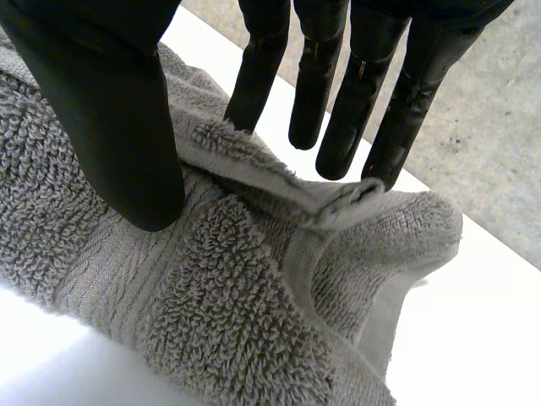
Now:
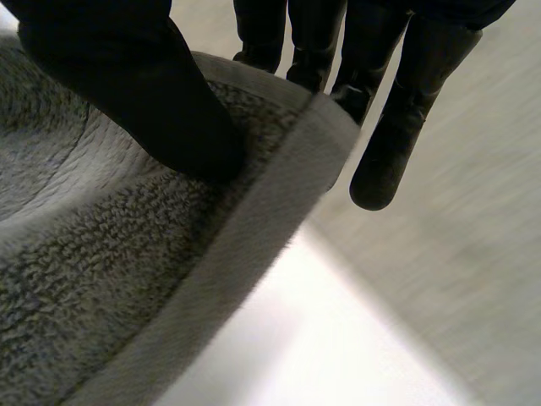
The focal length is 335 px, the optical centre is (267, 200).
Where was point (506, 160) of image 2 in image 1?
out of view
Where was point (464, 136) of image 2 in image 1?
out of view
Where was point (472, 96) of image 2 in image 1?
out of view
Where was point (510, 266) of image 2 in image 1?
out of view
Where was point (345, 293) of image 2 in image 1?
[480, 237]
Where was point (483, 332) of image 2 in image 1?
out of view
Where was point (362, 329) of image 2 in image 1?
[512, 274]
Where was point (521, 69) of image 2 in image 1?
out of view
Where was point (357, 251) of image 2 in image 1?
[485, 191]
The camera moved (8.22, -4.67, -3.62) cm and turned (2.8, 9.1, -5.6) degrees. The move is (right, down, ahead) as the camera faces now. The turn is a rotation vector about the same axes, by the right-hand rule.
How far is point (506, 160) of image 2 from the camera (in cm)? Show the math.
Match in image 1: out of view, so can't triangulate
Estimated depth ≈ 44.7 cm
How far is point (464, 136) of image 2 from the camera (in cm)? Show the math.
Match in image 1: out of view, so can't triangulate
Estimated depth ≈ 46.9 cm
